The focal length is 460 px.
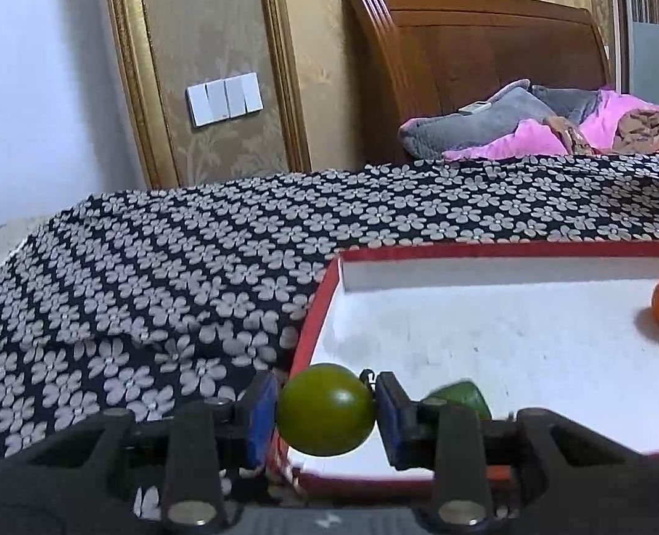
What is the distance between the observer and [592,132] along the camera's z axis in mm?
1230

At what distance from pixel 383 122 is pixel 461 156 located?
0.252 metres

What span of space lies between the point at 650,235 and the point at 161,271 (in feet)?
1.647

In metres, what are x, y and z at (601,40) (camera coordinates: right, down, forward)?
(1.502, -1.256, 1.985)

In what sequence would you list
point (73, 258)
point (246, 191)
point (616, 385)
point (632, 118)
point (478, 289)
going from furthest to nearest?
1. point (632, 118)
2. point (246, 191)
3. point (73, 258)
4. point (478, 289)
5. point (616, 385)

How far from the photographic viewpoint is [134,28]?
757mm

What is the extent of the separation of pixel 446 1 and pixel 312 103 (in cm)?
61.2

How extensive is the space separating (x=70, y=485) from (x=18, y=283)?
51.9cm

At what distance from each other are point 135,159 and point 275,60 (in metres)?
0.393

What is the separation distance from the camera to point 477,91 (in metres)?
1.363

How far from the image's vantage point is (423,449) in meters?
0.097

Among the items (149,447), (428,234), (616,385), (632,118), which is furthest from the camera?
(632,118)

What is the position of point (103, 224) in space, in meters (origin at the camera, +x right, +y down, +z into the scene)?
(-0.304, -0.058, 0.563)

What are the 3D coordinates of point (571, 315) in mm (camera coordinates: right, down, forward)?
(172, 34, 294)

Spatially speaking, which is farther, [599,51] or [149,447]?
[599,51]

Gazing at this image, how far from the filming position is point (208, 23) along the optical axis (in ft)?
2.838

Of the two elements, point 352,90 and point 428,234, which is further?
point 352,90

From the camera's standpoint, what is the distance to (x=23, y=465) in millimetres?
64

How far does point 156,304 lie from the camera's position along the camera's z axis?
0.384 metres

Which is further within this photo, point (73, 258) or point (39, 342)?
point (73, 258)

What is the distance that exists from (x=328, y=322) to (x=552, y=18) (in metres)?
2.027

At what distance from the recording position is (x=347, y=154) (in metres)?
1.245

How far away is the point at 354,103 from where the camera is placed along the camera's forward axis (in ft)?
3.988
